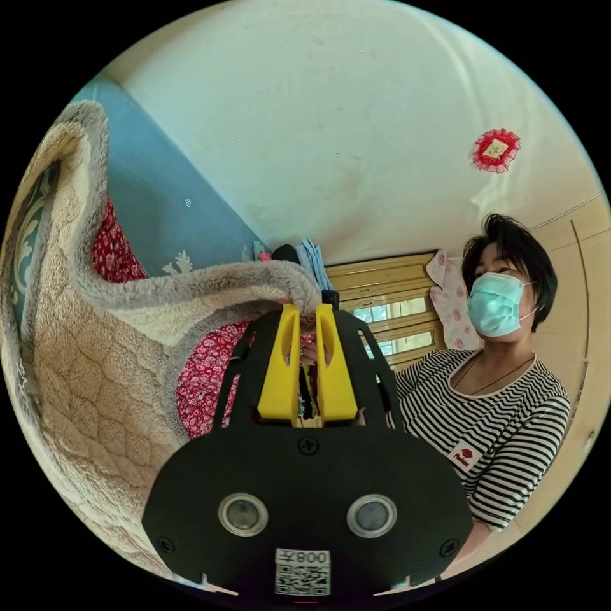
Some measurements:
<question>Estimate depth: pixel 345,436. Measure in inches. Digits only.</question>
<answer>1.9</answer>
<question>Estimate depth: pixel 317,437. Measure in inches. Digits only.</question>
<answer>1.9</answer>
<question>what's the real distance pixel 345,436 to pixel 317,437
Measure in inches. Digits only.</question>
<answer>0.4</answer>
